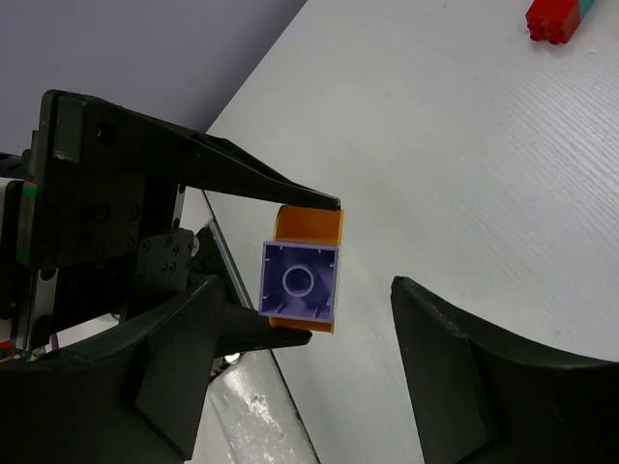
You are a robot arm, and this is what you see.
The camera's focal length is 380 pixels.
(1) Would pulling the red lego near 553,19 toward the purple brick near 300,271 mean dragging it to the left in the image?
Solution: yes
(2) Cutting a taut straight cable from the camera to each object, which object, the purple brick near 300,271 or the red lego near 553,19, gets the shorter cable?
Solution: the purple brick
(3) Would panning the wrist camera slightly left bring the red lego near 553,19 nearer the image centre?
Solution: no
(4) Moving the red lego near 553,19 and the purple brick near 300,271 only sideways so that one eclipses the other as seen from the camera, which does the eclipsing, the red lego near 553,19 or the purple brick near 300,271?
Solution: the purple brick
